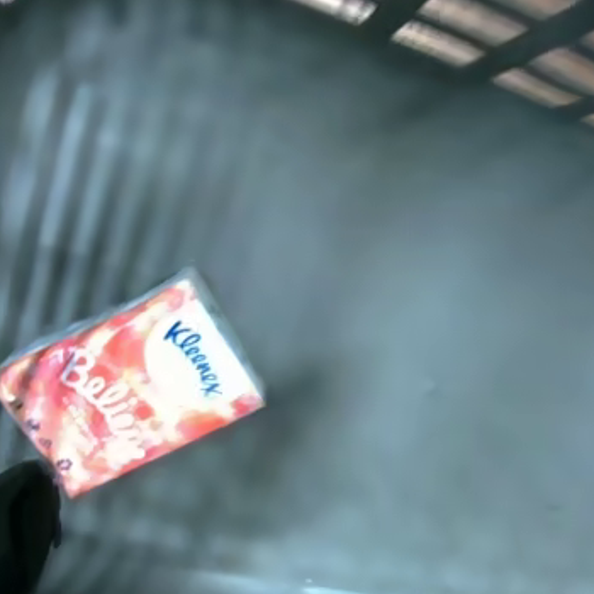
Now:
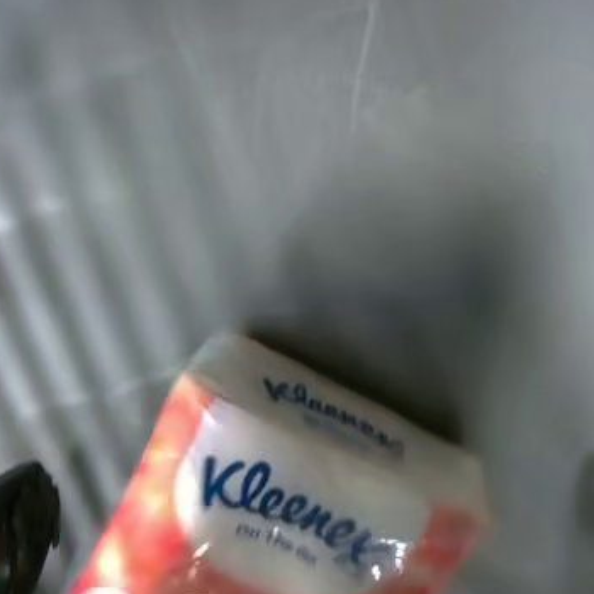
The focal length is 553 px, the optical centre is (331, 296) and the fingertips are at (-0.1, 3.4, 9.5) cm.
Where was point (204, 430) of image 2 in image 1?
[183, 308]
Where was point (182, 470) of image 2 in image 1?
[163, 320]
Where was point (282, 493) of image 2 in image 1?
[198, 350]
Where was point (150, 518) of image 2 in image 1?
[134, 331]
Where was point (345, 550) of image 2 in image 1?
[206, 386]
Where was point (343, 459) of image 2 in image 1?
[228, 351]
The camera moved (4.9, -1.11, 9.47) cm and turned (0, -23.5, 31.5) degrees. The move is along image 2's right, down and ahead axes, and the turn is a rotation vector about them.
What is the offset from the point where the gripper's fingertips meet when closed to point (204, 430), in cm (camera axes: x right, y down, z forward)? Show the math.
In image 1: (183, 308)
Lens distortion: small
Corrected for the turn = (183, 308) rotated by (0, 23.5, -31.5) degrees = (430, 321)
Parallax in x = 430 − 204 = 226 px
Pixels from centre = 430 − 331 = 99 px
Depth = (focal length × move right − pixels from centre × move ahead) / parallax = (553 × 4.9 − 99 × 9.47) / 226 = (2709.7 − 937.53) / 226 = 1772.17 / 226 = 7.8 cm
Right of the camera = (x − centre x) × depth / focal length = (204 − 331) × 7.8 / 553 = -1.8 cm
Down from the camera = (y − centre y) × depth / focal length = (430 − 296) × 7.8 / 553 = 1.9 cm
From the fingertips = (right, down, depth) − fingertips = (-1.8, 1.9, 7.8) − (-0.1, 3.4, 9.5) = (-1.7, -1.5, -1.7) cm
If I closed now, would that point be between the fingertips? no
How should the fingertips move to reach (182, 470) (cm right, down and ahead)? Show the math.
In image 1: (163, 320)
Lens distortion: small
Corrected for the turn = (163, 320) rotated by (0, 23.5, -31.5) degrees = (420, 341)
Parallax in x = 420 − 182 = 238 px
Pixels from centre = 420 − 331 = 89 px
Depth = (focal length × move right − pixels from centre × move ahead) / parallax = (553 × 4.9 − 89 × 9.47) / 238 = (2709.7 − 842.83) / 238 = 1866.87 / 238 = 7.8 cm
Right of the camera = (x − centre x) × depth / focal length = (182 − 331) × 7.8 / 553 = -2.1 cm
Down from the camera = (y − centre y) × depth / focal length = (470 − 296) × 7.8 / 553 = 2.5 cm
From the fingertips = (right, down, depth) − fingertips = (-2.1, 2.5, 7.8) − (-0.1, 3.4, 9.5) = (-2.0, -0.9, -1.7) cm
If I closed now, would that point be between the fingertips? maybe
